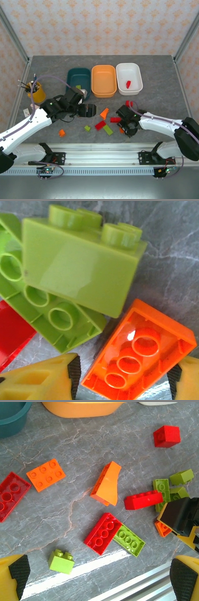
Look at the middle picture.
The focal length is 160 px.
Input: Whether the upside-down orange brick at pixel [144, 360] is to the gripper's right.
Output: Yes
